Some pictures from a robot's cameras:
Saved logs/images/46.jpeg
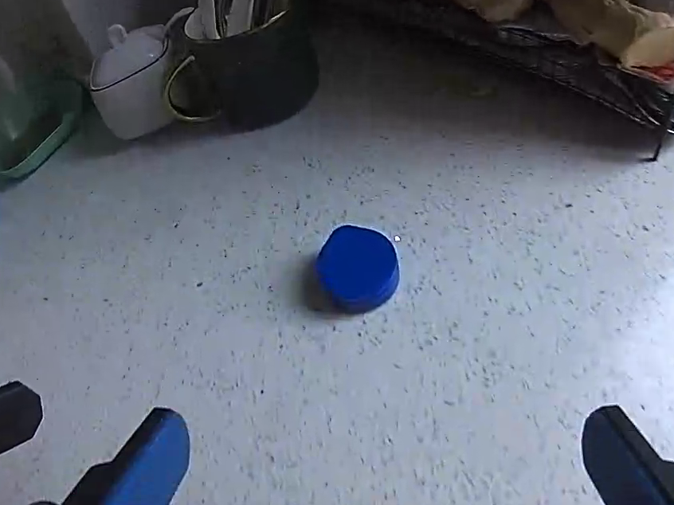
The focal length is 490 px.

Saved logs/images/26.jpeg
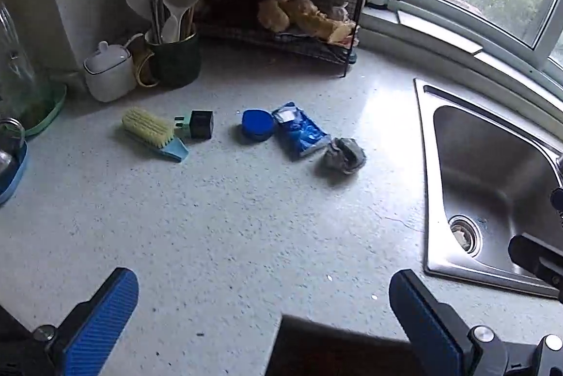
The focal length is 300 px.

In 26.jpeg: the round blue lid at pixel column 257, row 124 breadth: 43 mm.
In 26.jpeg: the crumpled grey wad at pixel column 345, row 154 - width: 48 mm.
